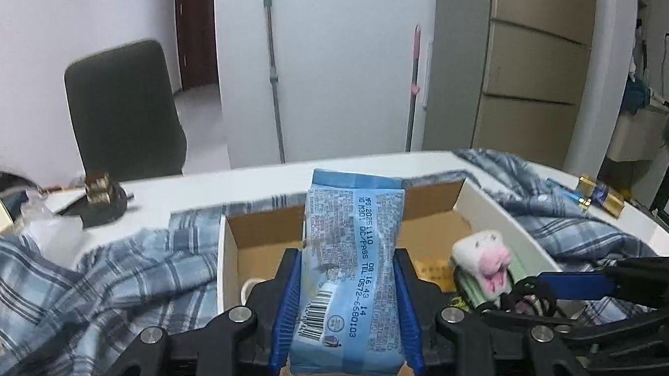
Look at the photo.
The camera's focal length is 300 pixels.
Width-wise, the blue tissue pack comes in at 0.033 metres.
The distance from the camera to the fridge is 0.785 metres.
